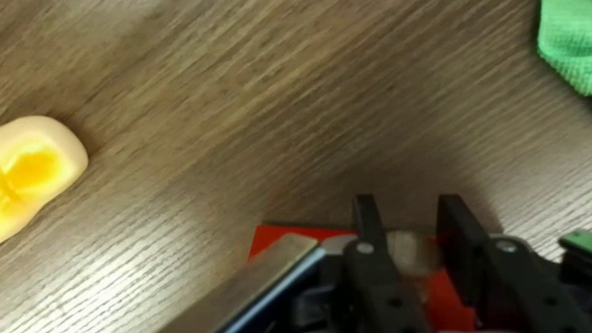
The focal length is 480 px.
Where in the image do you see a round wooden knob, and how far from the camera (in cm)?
[417,252], 16.6 cm

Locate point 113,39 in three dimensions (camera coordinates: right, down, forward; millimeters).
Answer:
(-68, -48, 187)

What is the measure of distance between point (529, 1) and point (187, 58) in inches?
5.06

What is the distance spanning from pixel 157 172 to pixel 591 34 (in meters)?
0.18

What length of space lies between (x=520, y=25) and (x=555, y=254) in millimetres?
106

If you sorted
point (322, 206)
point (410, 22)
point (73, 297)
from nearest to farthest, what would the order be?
point (410, 22), point (322, 206), point (73, 297)

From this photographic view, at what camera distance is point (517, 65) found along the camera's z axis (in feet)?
0.59

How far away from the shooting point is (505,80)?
18.2 centimetres

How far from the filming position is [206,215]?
0.708 feet

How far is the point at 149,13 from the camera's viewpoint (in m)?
0.18

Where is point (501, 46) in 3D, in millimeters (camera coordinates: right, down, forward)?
(78, -45, 177)

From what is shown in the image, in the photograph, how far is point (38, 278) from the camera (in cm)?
23.6

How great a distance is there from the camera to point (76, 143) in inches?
7.81

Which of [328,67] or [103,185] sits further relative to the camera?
[103,185]

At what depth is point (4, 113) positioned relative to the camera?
0.20 meters

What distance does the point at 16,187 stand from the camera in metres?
0.20

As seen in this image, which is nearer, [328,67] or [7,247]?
[328,67]

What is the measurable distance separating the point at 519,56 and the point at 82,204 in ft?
0.63
